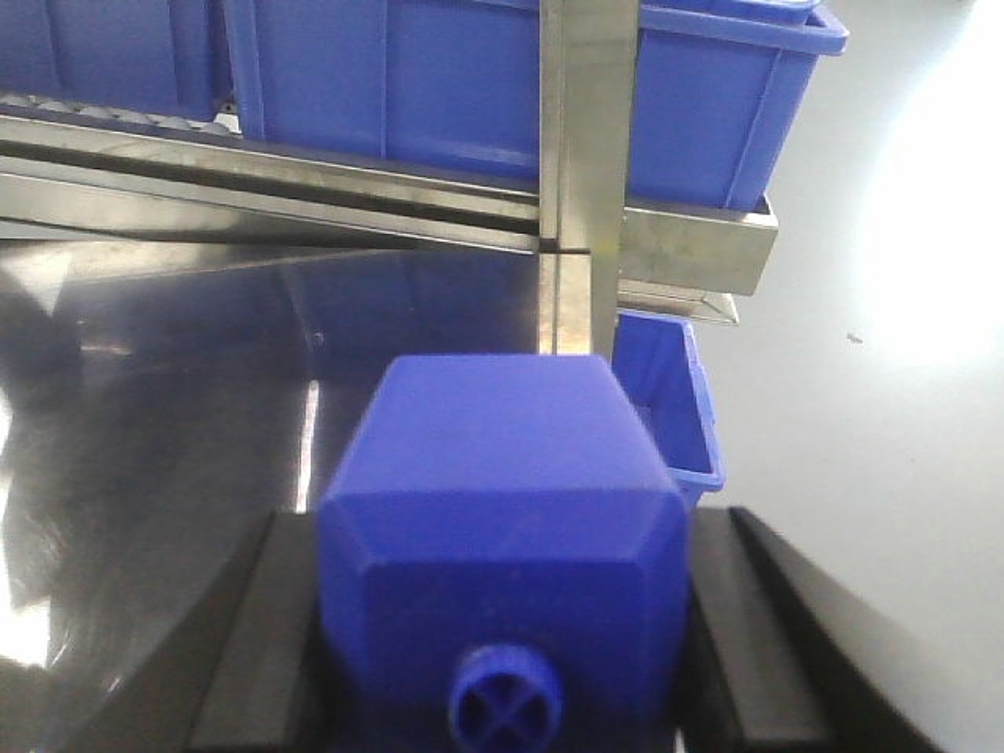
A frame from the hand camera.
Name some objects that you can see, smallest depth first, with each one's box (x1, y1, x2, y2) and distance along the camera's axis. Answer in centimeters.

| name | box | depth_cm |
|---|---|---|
| blue plastic bin | [226, 0, 847, 210] | 62.9 |
| metal shelf rack | [0, 0, 778, 353] | 64.0 |
| blue plastic bin | [0, 0, 231, 121] | 68.4 |
| blue plastic bin | [612, 312, 725, 508] | 132.9 |

